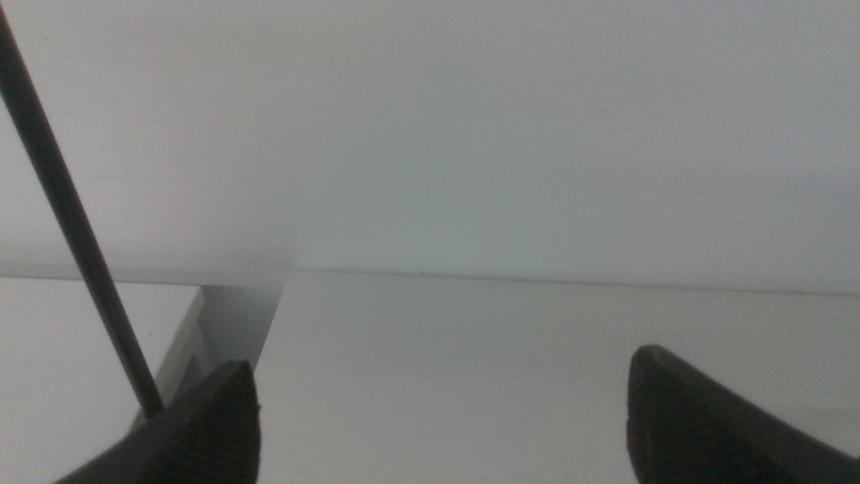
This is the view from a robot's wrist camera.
remaining stroke from the gripper tips to the thin black rod (cm): 23.0
lateral move to align with the thin black rod (cm): 22.2 to the left
the thin black rod vert. offset from the gripper's centerline, wrist cam (cm): 3.4 up
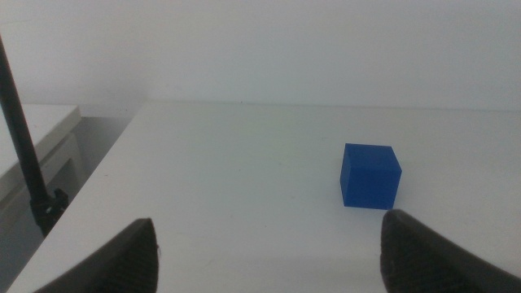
remaining stroke from the gripper tips to the blue cube (cm): 23.0
lateral move to align with the blue cube (cm): 10.6 to the right
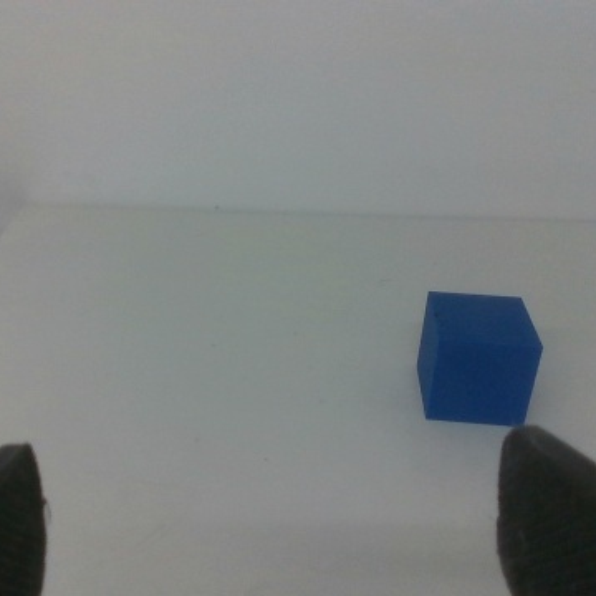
remaining stroke from the gripper tips to the blue cube (cm): 23.1
lateral move to align with the blue cube (cm): 10.6 to the right
